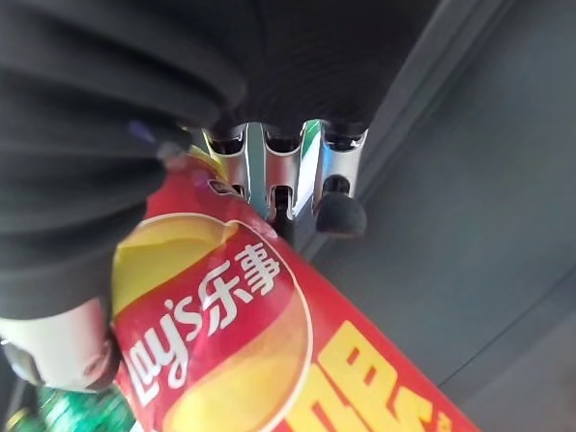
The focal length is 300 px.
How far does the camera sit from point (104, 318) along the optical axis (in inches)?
2.90

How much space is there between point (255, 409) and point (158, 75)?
69 mm

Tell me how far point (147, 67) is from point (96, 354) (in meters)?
0.069

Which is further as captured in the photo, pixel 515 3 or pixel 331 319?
pixel 515 3

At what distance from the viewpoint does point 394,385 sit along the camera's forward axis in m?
0.077

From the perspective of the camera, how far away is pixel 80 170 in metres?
0.050

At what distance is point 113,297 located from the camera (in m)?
0.077

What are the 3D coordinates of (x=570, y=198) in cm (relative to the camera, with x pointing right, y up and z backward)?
(33.8, 2.0, -38.5)

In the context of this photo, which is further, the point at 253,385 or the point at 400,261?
the point at 400,261

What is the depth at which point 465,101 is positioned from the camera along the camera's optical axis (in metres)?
0.406

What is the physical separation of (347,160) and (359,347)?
72 mm

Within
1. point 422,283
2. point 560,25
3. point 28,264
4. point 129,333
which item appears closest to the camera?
point 28,264

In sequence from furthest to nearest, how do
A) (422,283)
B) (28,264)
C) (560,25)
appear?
(422,283) → (560,25) → (28,264)

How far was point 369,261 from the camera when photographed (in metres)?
0.498

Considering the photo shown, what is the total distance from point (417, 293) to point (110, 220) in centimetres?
49.3

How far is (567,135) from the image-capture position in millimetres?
378

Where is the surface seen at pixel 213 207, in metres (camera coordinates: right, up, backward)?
(-0.024, 0.003, -0.095)

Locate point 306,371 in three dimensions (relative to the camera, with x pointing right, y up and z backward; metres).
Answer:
(0.004, -0.037, -0.072)

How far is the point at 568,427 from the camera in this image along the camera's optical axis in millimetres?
412

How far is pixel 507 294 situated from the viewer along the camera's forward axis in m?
0.427

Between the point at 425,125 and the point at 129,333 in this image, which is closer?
the point at 129,333

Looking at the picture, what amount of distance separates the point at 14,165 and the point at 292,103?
0.198 ft

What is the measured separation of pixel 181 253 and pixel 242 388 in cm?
3.9
